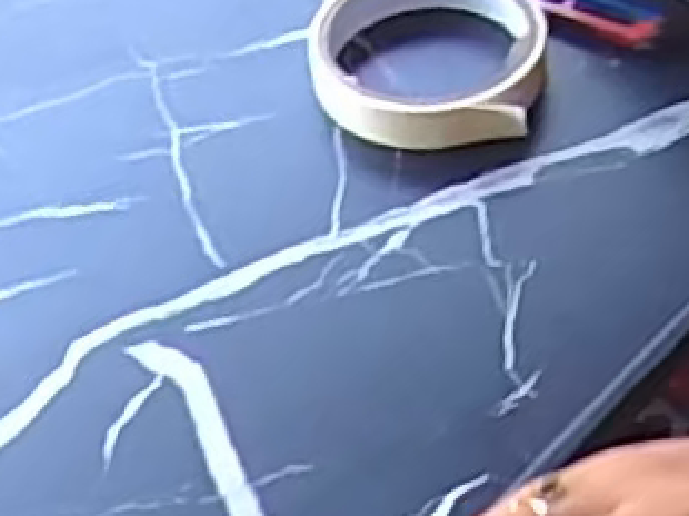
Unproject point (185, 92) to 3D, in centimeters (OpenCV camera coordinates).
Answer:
(-6.0, -6.3, 51.4)

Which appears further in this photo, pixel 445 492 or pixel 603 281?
pixel 603 281

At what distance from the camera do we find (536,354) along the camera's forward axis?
0.41 metres

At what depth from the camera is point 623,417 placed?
0.40 metres

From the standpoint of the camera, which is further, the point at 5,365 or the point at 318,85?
the point at 318,85

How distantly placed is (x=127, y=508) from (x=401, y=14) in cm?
22.9

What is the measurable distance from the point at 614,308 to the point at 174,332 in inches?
5.58

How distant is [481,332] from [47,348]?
0.455ft

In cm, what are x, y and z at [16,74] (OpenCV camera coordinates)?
(-12.7, -7.2, 53.3)

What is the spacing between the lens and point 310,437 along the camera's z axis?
0.40m

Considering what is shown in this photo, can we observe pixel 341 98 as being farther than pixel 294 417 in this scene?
Yes

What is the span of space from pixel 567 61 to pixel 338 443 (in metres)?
0.18

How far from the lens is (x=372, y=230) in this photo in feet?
1.50

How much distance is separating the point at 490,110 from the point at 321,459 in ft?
0.47

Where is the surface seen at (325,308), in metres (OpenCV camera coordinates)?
(-0.006, 0.016, 0.438)

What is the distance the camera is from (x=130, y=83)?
520mm

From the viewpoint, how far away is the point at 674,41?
489mm

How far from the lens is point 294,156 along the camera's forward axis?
484 mm

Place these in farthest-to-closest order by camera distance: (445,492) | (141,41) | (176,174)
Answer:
(141,41)
(176,174)
(445,492)

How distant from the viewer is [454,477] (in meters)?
0.39

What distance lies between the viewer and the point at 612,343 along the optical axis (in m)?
0.41

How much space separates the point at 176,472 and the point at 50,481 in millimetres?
38

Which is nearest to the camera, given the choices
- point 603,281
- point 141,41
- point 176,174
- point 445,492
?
point 445,492
